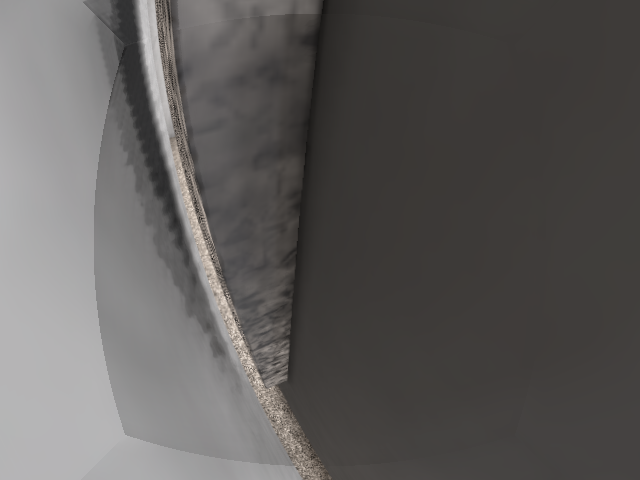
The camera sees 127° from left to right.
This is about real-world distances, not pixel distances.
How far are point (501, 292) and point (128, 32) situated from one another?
74.1 centimetres

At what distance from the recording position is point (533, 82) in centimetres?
6.4

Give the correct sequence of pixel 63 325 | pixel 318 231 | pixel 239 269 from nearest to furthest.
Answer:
pixel 63 325 → pixel 318 231 → pixel 239 269

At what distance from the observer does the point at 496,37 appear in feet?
0.221

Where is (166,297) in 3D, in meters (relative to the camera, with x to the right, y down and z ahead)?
(-0.169, 0.063, 0.282)

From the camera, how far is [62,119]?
100 mm

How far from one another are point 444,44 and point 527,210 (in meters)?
0.070

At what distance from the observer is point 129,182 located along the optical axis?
0.260 meters

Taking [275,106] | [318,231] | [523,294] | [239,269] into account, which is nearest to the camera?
[523,294]

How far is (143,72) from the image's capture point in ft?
2.384

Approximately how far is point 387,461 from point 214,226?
37.6 cm

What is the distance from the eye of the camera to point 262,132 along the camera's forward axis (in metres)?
0.194

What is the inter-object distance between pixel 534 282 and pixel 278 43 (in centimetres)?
18.3

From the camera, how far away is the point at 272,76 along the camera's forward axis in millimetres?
163

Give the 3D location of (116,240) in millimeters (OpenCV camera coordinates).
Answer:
(-142, 0, 167)

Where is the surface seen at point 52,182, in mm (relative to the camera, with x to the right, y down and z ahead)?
(-116, -25, 85)

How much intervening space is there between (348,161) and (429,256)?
0.261ft

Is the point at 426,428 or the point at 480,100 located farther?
the point at 426,428

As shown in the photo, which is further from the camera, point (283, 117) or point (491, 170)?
point (283, 117)

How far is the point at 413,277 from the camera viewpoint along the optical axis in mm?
158

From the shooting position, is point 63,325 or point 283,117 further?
point 283,117

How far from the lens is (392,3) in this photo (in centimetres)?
9.7

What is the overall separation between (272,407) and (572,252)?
6.249 feet
